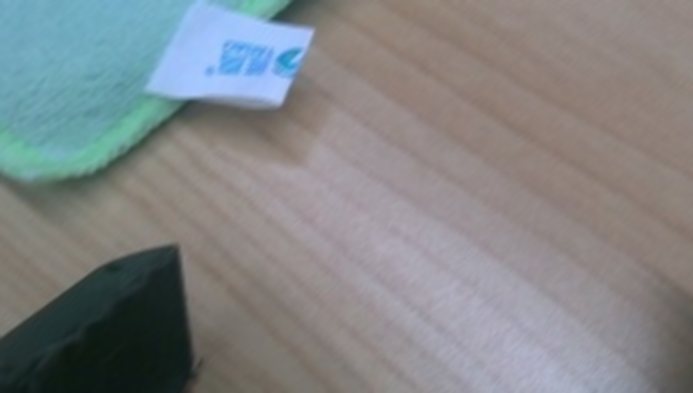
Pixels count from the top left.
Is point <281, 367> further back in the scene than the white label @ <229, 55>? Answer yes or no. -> No
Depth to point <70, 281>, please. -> Its depth is about 11.0 cm.
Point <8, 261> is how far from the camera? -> Around 11.4 cm.
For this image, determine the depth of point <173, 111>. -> I'd say 12.5 cm.
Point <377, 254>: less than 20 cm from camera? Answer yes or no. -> Yes
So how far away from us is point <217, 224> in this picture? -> Roughly 11.3 cm from the viewpoint.
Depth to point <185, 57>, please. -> Depth: 12.2 cm.
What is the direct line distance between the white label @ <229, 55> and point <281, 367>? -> Close to 6.6 cm.
